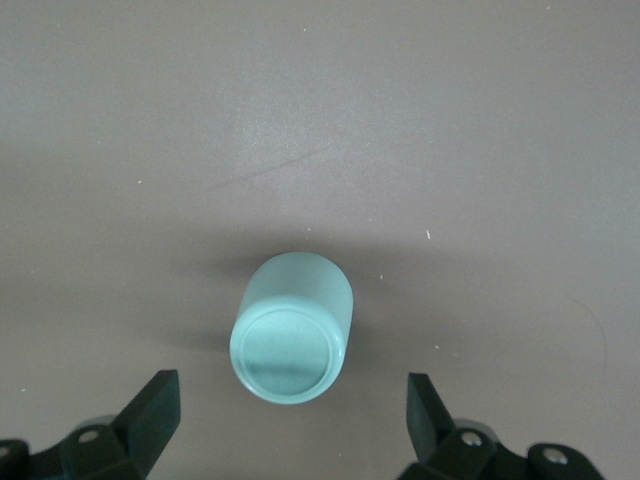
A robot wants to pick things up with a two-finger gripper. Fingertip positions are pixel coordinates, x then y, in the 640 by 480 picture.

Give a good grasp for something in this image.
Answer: [[225, 302], [362, 341]]

